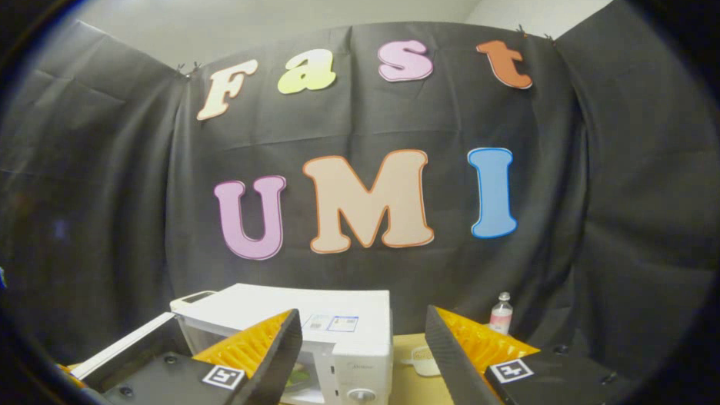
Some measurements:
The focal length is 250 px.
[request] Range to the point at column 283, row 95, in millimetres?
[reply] 796 mm
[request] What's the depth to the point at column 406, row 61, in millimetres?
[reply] 756 mm
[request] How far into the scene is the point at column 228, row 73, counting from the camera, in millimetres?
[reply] 871 mm
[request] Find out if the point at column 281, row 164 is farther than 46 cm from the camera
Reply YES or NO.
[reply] YES
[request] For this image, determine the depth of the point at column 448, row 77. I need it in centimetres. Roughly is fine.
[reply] 72 cm
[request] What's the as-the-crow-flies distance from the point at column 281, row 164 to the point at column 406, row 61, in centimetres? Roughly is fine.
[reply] 62 cm
